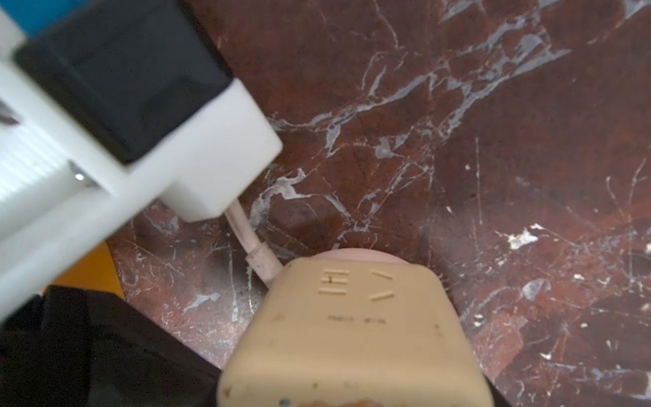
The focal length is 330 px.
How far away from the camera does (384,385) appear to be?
0.216 feet

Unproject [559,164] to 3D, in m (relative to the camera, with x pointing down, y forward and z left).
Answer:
(-0.015, 0.132, -0.097)

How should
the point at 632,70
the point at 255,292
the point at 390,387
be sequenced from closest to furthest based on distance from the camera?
the point at 390,387 → the point at 632,70 → the point at 255,292

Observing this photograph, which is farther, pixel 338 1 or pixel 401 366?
pixel 338 1

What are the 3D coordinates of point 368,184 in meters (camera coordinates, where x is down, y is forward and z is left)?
(-0.008, 0.148, -0.020)

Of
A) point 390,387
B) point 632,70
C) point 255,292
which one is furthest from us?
point 255,292

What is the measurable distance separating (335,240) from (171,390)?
3.24 inches

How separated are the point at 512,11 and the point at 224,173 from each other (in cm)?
12.3

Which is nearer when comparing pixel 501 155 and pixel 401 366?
pixel 401 366

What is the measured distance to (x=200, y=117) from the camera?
2.99 inches

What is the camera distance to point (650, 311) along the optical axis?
0.452 ft

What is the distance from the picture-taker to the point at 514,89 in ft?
0.424

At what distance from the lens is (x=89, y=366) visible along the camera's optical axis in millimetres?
84

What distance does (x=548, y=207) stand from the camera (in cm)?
13.6

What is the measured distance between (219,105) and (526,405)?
18.2 centimetres

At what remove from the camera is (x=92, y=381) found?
81 mm

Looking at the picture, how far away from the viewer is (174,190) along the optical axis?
0.258ft

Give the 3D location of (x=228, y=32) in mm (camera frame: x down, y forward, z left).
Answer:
(-69, 145, 41)

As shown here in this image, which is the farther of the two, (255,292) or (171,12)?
(255,292)

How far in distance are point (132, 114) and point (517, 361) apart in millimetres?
175

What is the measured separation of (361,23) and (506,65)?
0.060 metres

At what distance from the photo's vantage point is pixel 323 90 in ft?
0.470

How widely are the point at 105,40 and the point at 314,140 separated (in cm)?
9.2
